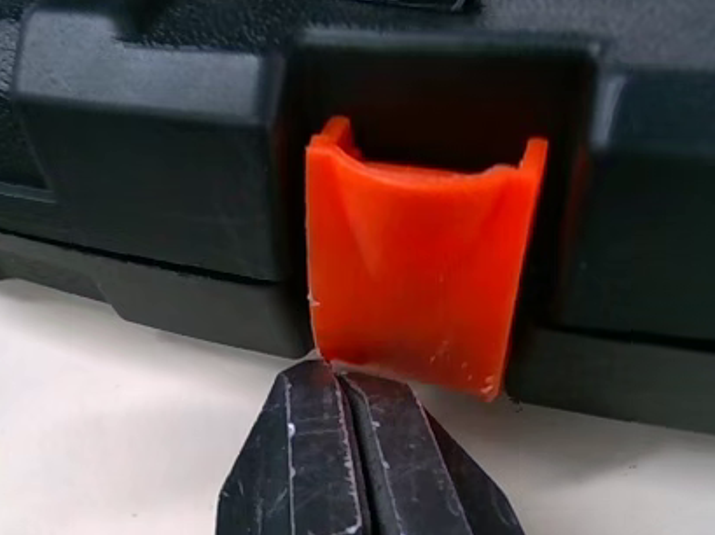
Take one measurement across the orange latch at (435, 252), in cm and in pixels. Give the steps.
Physical size ≈ 2.7 cm
Edges: (306, 226), (522, 270)
Size in the image = sqrt((522 - 306)^2 + (270 - 226)^2) = 220 px
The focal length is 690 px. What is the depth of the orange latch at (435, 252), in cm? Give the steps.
Distance from the camera = focal length * physical size / size in the image = 690 * 2.7 / 220 = 8.5 cm
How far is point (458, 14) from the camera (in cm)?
7.5
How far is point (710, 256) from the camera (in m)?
0.075
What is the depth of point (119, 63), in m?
0.083
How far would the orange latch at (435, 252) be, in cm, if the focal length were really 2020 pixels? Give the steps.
Distance from the camera = focal length * physical size / size in the image = 2020 * 2.7 / 220 = 24.8 cm
